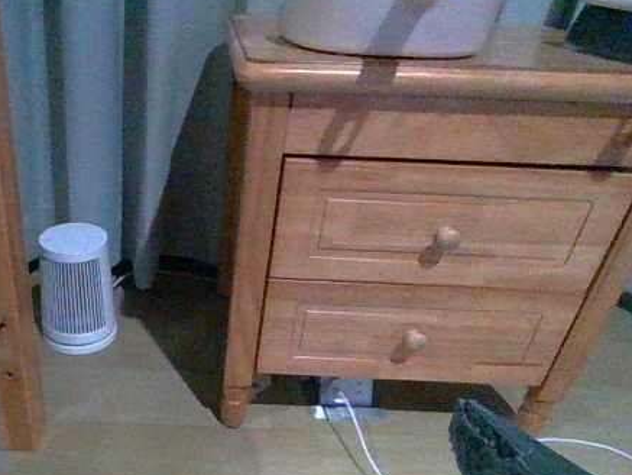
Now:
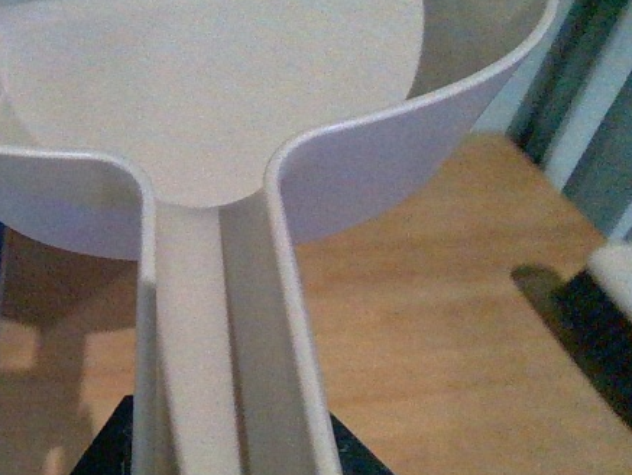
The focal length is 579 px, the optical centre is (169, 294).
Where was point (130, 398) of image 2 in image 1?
on the gripper
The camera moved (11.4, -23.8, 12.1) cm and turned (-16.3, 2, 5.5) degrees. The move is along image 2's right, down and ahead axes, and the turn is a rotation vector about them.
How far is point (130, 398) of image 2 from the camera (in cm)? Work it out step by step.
Same point in image 1: it moves with the camera, so can't triangulate
Depth by eye ≈ 9.5 cm
